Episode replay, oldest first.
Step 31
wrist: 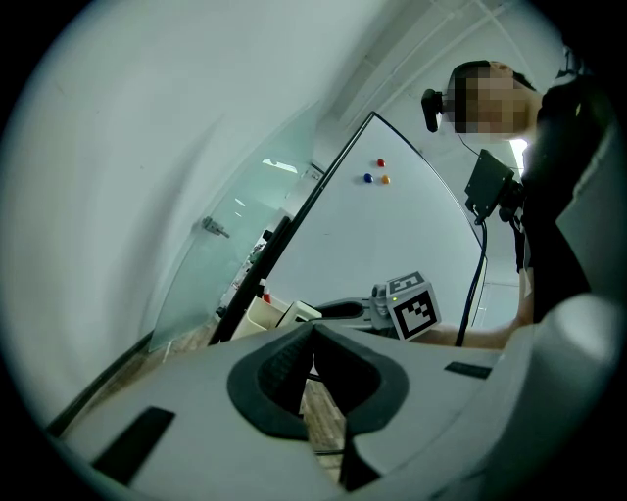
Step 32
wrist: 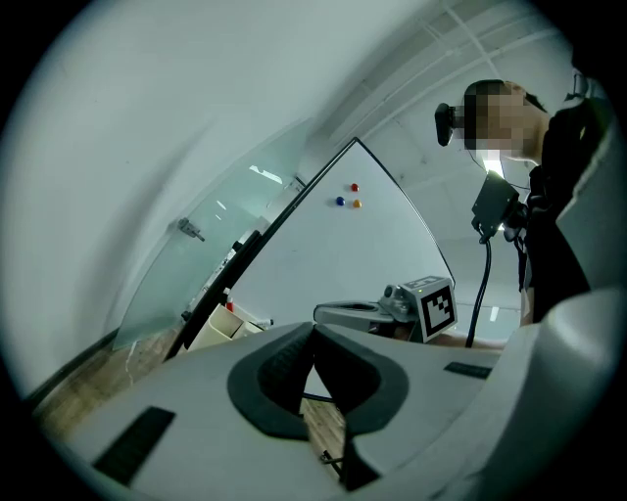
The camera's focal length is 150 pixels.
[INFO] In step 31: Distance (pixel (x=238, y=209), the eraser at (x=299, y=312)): 104.9 centimetres
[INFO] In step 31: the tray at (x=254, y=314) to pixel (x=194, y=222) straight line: 72.2 centimetres
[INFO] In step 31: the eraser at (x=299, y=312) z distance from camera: 22.2 centimetres
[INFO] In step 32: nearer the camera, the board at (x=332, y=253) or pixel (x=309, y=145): the board at (x=332, y=253)
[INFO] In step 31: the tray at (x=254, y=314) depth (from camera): 23.4 centimetres
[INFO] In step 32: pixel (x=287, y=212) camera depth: 37.3 centimetres
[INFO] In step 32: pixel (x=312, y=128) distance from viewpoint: 176.3 centimetres
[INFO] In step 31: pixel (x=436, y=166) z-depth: 192.1 centimetres
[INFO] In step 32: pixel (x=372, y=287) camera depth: 45.9 centimetres
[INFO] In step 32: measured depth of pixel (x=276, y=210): 204.9 centimetres
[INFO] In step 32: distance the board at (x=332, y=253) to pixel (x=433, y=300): 28.7 centimetres
